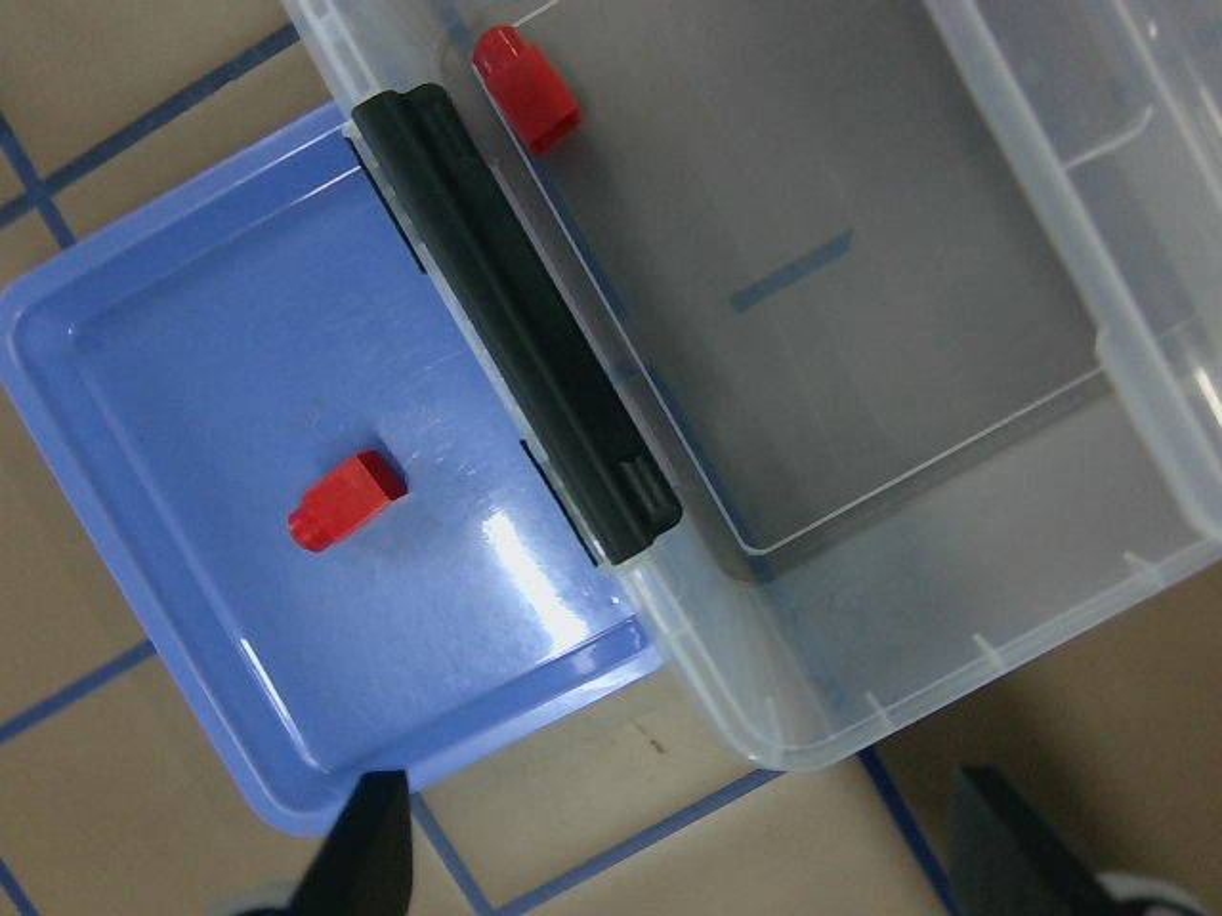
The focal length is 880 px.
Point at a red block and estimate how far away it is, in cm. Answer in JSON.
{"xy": [363, 485], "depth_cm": 45.6}
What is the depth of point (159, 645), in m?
0.476
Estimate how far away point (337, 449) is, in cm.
48.4
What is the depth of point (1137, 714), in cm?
49.0
